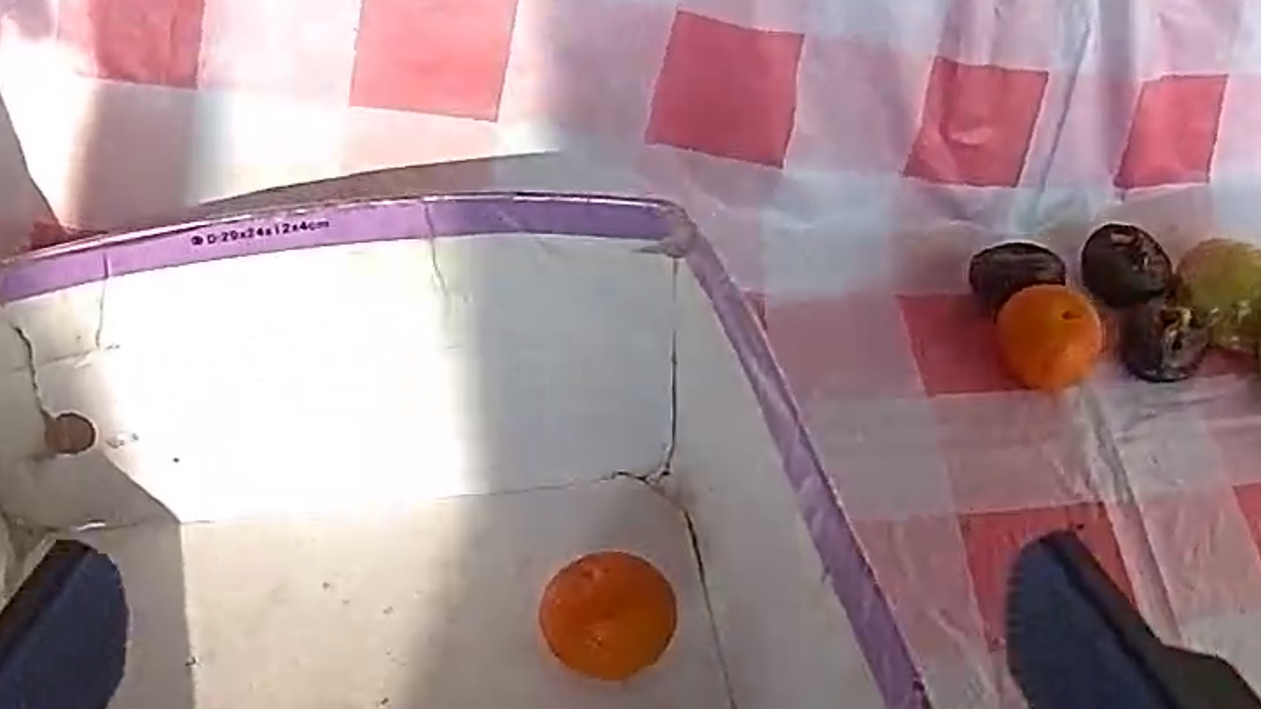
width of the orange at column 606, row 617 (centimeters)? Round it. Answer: Approximately 4cm
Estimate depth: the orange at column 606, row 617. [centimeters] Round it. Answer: Approximately 29cm
